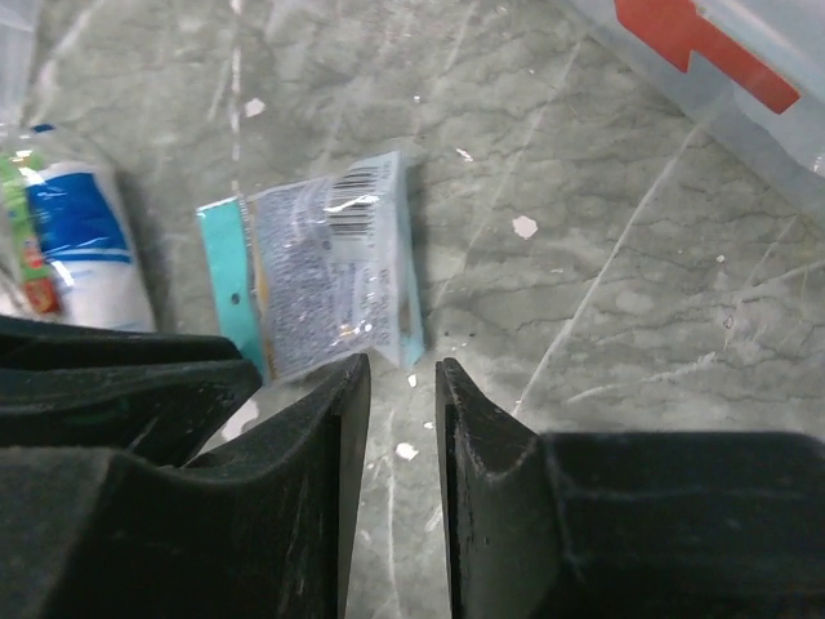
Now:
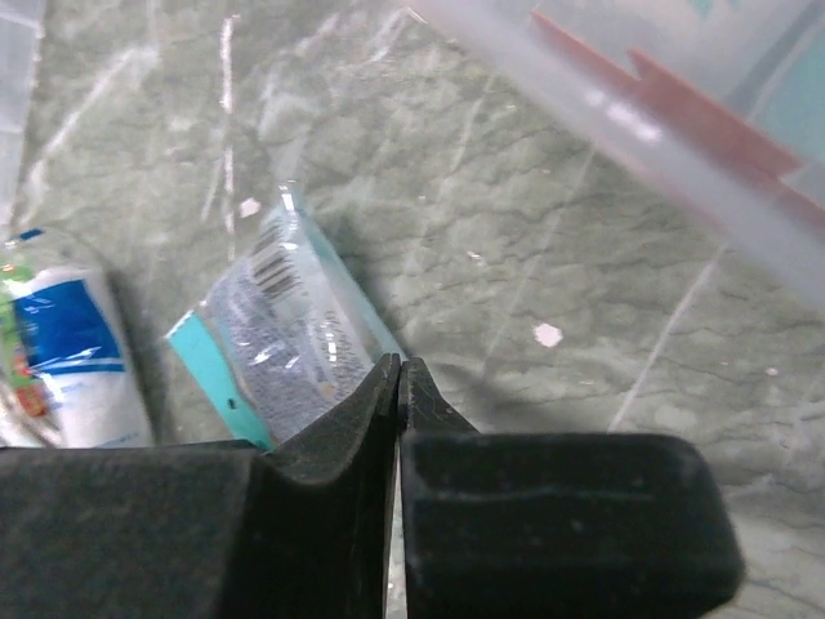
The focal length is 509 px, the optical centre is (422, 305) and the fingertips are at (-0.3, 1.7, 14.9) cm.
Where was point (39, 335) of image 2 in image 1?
[51, 223]
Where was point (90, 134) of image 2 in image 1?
[102, 34]
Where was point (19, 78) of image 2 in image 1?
out of view
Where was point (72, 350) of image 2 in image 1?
[82, 238]
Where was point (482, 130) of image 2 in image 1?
[476, 32]
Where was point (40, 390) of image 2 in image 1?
[51, 276]
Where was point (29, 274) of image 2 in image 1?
[41, 163]
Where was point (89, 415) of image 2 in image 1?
[98, 301]
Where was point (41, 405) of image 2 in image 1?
[51, 296]
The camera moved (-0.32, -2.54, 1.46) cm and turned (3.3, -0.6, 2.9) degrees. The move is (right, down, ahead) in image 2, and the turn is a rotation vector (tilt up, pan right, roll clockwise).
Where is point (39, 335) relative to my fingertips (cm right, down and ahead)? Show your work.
In image 1: (51, 223)
Lens distortion: small
Corrected for the turn = (51, 223) rotated by (-3.3, 0.6, -2.9) degrees = (59, 272)
Shift in y = 272 − 335 = -63 px
Pixels from centre = 272 − 305 = -33 px
Depth = (focal length × move down − pixels from centre × move ahead) ÷ shift = (509 × (-2.54) − (-33) × 1.46) ÷ (-63) = (-1292.86 − (-48.18)) ÷ (-63) = -1244.68 ÷ (-63) = 19.8 cm
Right of the camera ≈ -15.2 cm
Down from the camera ≈ 1.2 cm
From the fingertips = (right, down, depth) − fingertips = (-15.2, 1.2, 19.8) − (-0.3, 1.7, 14.9) = (-14.9, -0.5, 4.9) cm
Between the fingers? no
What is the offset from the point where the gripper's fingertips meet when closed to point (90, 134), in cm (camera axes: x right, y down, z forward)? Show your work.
In image 1: (102, 34)
Lens distortion: small
Corrected for the turn = (102, 34) rotated by (-3.3, 0.6, -2.9) degrees = (106, 88)
Shift in y = 88 − 134 = -46 px
Pixels from centre = 88 − 305 = -217 px
Depth = (focal length × move down − pixels from centre × move ahead) ÷ shift = (509 × (-2.54) − (-217) × 1.46) ÷ (-46) = (-1292.86 − (-316.82)) ÷ (-46) = -976.04 ÷ (-46) = 21.2 cm
Right of the camera ≈ -14.0 cm
Down from the camera ≈ -7.2 cm
From the fingertips = (right, down, depth) − fingertips = (-14.0, -7.2, 21.2) − (-0.3, 1.7, 14.9) = (-13.7, -8.9, 6.3) cm
Between the fingers? no
